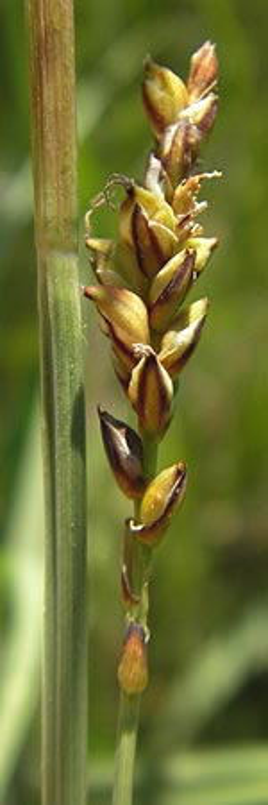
the flowering spike at <154, 321> maximum length (centimeters): 2.7
distance from the flowering spike at <154, 321> to the seed capsule at <147, 228> (centimeters): 0.5
